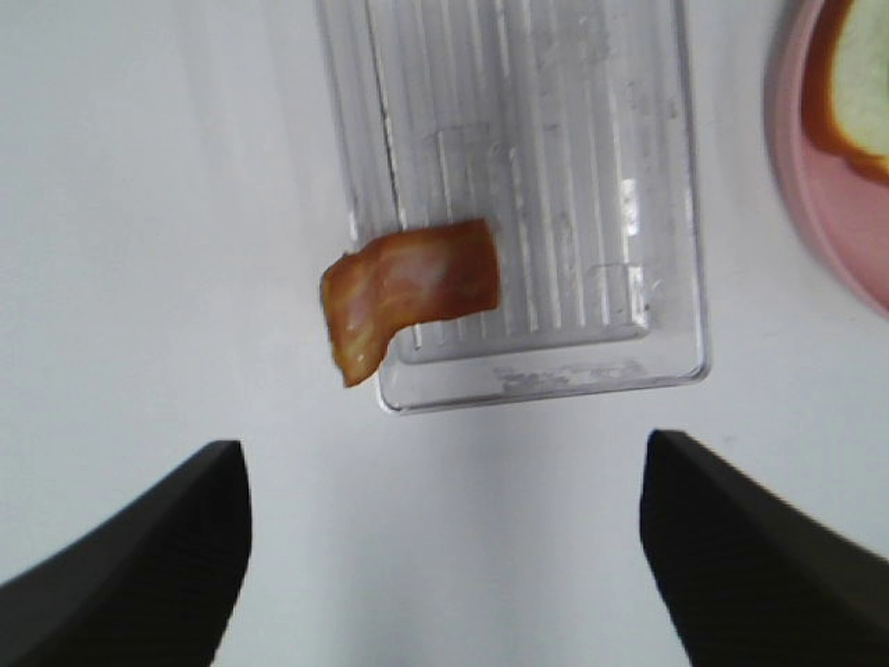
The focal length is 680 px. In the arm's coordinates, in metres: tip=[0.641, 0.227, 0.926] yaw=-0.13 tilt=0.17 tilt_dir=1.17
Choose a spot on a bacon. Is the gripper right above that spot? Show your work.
Bacon: at (431, 274)
Going straight down, the gripper lands at: (414, 293)
Offset right in the picture ~ 0.008 m
Offset up in the picture ~ 0.008 m
Picture right, in the arm's axes = (cos(yaw), sin(yaw)) = (cos(-0.13), sin(-0.13)) = (0.992, -0.130)
Picture up, in the arm's axes = (-sin(yaw), cos(yaw)) = (0.130, 0.992)
Move = offset right * picture right + offset up * picture up = 0.008 * (0.992, -0.130) + 0.008 * (0.130, 0.992) = (0.009, 0.007) m
Goal = tip + move = (0.641, 0.227) + (0.009, 0.007) = (0.650, 0.234) m
Distance to move = sqrt(0.009**2 + 0.007**2) = 0.011 m
Lined up (within 0.02 m)? 0.011 < 0.02, so yes
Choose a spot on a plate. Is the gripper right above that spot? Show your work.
Plate: at (838, 207)
Going straight down, the gripper lands at: (414, 293)
Offset right in the picture ~ 0.187 m
Offset up in the picture ~ 0.041 m
Picture right, in the arm's axes = (cos(yaw), sin(yaw)) = (cos(-0.13), sin(-0.13)) = (0.992, -0.130)
Picture up, in the arm's axes = (-sin(yaw), cos(yaw)) = (0.130, 0.992)
Move = offset right * picture right + offset up * picture up = 0.187 * (0.992, -0.130) + 0.041 * (0.130, 0.992) = (0.191, 0.016) m
Goal = tip + move = (0.641, 0.227) + (0.191, 0.016) = (0.832, 0.243) m
Distance to move = sqrt(0.191**2 + 0.016**2) = 0.192 m
Lined up (within 0.02 m)? 0.192 >= 0.02, so no
